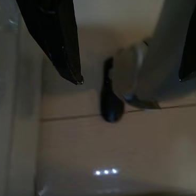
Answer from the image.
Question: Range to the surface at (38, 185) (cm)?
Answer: 55

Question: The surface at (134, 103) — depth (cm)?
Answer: 36

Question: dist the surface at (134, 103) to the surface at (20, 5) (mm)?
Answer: 307

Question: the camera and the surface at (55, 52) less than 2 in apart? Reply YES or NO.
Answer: NO.

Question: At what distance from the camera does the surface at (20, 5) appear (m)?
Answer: 0.07

